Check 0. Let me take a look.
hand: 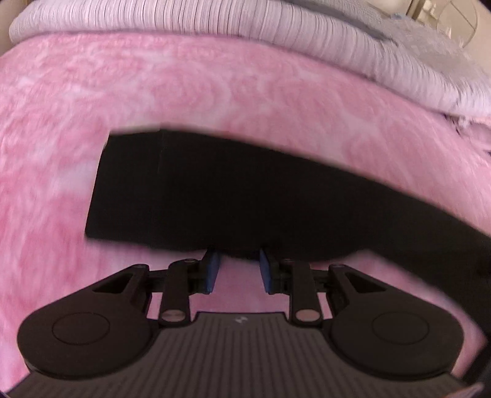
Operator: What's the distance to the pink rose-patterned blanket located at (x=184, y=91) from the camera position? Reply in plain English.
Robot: The range from the camera to the pink rose-patterned blanket located at (x=184, y=91) is 23.9 cm.
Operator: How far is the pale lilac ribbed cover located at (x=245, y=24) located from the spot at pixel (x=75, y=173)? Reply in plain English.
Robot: From the pale lilac ribbed cover located at (x=245, y=24) to the spot at pixel (x=75, y=173) it is 39.1 cm.
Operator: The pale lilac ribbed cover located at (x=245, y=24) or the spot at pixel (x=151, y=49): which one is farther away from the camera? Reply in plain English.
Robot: Between the pale lilac ribbed cover located at (x=245, y=24) and the spot at pixel (x=151, y=49), the more distant from the lens is the pale lilac ribbed cover located at (x=245, y=24).
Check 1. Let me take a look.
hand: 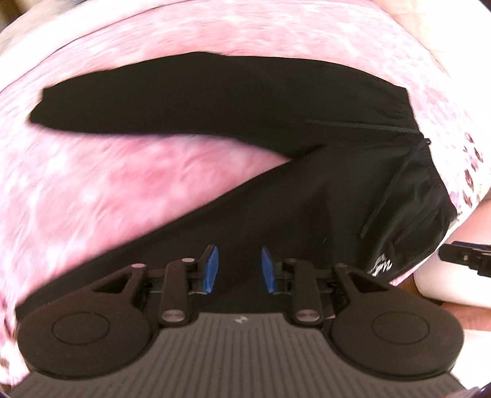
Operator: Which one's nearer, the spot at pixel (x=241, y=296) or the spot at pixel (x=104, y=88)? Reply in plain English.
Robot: Of the spot at pixel (x=241, y=296) and the spot at pixel (x=104, y=88), nearest the camera position is the spot at pixel (x=241, y=296).
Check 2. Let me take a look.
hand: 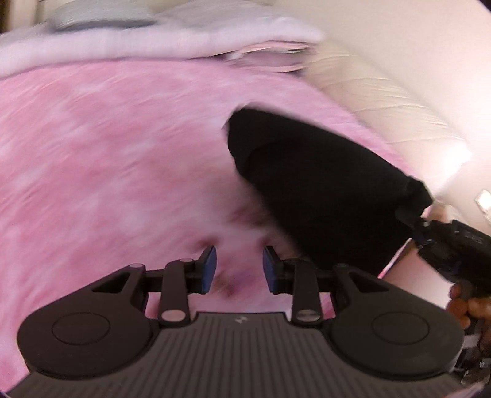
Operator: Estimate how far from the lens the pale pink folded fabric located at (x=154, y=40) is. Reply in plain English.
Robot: In camera coordinates, the pale pink folded fabric located at (x=154, y=40) has a depth of 55.6 cm.
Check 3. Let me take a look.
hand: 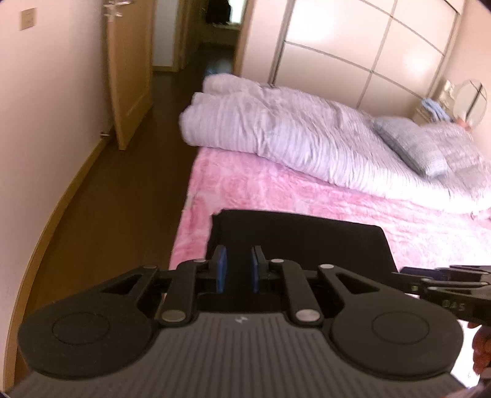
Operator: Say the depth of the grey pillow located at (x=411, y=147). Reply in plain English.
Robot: The depth at the grey pillow located at (x=411, y=147) is 77.3 cm.
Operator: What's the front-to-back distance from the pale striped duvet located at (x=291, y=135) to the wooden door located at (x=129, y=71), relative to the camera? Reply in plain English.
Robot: The offset in depth of the wooden door located at (x=129, y=71) relative to the pale striped duvet located at (x=291, y=135) is 57.2 cm.
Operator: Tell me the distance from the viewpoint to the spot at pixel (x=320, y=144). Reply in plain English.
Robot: The image puts the spot at pixel (x=320, y=144) at a depth of 66.4 cm.
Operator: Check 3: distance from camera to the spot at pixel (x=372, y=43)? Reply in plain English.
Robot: The distance from the camera to the spot at pixel (x=372, y=43) is 143.0 cm.
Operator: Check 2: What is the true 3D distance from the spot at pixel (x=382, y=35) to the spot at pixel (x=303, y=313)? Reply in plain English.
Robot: The segment joining the spot at pixel (x=382, y=35) and the spot at pixel (x=303, y=313) has a length of 118.7 cm.
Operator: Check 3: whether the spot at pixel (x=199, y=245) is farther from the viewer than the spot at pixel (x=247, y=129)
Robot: No.
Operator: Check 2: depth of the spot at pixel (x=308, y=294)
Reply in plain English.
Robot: Looking through the camera, the spot at pixel (x=308, y=294) is about 7.3 cm away.
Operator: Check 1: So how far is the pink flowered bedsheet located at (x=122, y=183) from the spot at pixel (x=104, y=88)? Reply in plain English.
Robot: The vector from the pink flowered bedsheet located at (x=122, y=183) to the spot at pixel (x=104, y=88) has a length of 22.1 cm.
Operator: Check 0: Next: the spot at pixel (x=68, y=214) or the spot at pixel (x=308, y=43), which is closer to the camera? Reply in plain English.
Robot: Between the spot at pixel (x=68, y=214) and the spot at pixel (x=308, y=43), the one that comes first in depth is the spot at pixel (x=68, y=214).
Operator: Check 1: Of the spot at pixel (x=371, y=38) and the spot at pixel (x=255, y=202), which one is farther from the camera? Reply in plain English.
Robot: Measured from the camera, the farther of the spot at pixel (x=255, y=202) and the spot at pixel (x=371, y=38) is the spot at pixel (x=371, y=38).
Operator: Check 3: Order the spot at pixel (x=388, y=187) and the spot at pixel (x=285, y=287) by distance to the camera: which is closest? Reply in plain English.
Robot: Checking the spot at pixel (x=388, y=187) against the spot at pixel (x=285, y=287), the one with less depth is the spot at pixel (x=285, y=287).
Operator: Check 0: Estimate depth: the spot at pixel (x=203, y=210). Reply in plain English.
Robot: The spot at pixel (x=203, y=210) has a depth from the camera of 16.3 cm.
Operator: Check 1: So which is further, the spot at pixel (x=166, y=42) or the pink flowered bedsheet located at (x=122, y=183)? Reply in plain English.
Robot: Between the pink flowered bedsheet located at (x=122, y=183) and the spot at pixel (x=166, y=42), the one that lies farther from the camera is the spot at pixel (x=166, y=42).
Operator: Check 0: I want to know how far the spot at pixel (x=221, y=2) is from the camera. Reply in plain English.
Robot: The spot at pixel (x=221, y=2) sits 30.2 cm from the camera.
